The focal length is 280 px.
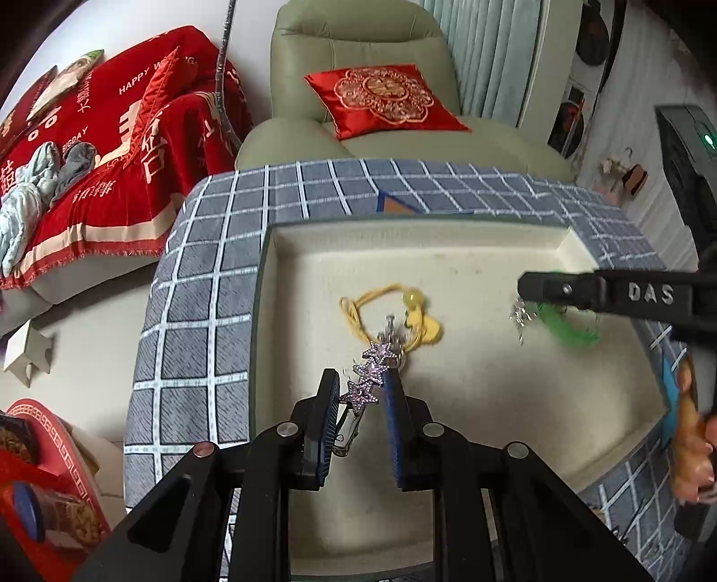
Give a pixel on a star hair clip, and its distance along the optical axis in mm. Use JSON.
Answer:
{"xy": [370, 381], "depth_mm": 128}

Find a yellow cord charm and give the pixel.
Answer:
(395, 314)

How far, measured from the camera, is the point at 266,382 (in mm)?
135

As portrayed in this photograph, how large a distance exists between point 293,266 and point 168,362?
0.376 ft

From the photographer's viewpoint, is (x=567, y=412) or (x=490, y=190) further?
(x=490, y=190)

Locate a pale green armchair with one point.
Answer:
(359, 54)

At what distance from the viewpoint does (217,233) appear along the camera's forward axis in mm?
222

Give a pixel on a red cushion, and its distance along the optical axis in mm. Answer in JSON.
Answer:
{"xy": [386, 99], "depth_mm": 633}

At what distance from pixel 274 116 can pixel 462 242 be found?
0.953 m

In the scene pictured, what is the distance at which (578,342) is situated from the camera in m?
0.159

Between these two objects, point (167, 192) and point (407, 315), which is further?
point (167, 192)

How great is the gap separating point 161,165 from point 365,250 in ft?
2.101

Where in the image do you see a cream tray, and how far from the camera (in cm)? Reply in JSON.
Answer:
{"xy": [448, 251], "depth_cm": 21.9}

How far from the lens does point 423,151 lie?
0.572m

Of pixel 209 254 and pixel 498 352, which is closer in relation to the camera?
pixel 498 352

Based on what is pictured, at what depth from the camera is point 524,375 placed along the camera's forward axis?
154mm

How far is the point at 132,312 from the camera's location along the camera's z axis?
779mm

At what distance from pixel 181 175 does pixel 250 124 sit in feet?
2.645

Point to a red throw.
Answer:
[112,148]

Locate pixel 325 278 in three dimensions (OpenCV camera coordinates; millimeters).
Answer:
(-26, -20, 195)

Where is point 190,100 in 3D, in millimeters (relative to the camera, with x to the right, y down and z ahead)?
(-430, -517, 447)

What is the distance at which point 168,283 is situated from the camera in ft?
0.600

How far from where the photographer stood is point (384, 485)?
118 millimetres
